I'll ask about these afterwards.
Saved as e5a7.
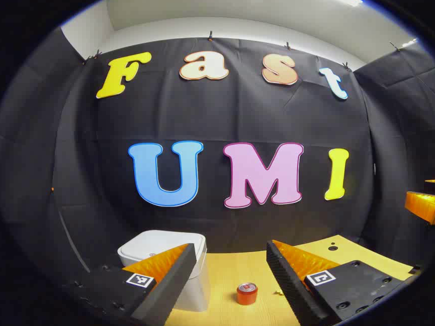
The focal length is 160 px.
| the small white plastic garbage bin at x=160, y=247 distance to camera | 36 cm |
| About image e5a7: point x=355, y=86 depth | 63 cm |
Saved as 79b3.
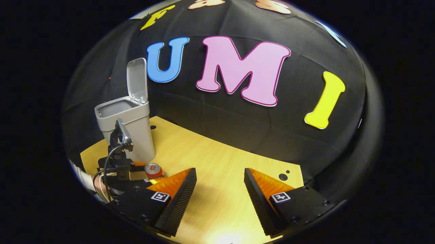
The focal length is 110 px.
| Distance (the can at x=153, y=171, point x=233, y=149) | 43 cm |
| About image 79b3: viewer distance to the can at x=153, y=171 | 26 cm |
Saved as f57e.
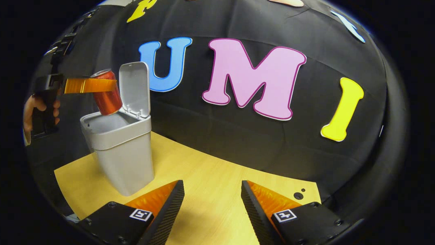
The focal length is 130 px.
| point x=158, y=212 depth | 7 cm |
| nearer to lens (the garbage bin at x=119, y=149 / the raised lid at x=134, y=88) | The garbage bin |
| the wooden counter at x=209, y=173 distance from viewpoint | 53 cm |
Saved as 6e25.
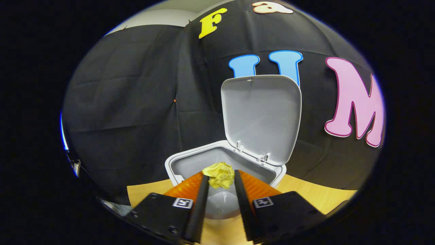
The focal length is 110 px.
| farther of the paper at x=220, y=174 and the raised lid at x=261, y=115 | The raised lid |
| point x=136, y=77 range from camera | 60 cm |
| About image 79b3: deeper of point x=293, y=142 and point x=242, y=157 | Point x=242, y=157 |
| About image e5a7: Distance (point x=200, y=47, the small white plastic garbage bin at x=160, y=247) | 100 cm |
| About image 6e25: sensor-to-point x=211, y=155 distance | 28 cm |
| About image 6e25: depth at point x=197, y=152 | 24 cm |
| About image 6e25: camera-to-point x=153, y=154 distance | 83 cm |
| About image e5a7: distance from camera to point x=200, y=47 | 65 cm |
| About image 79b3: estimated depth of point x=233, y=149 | 59 cm |
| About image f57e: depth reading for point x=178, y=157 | 60 cm |
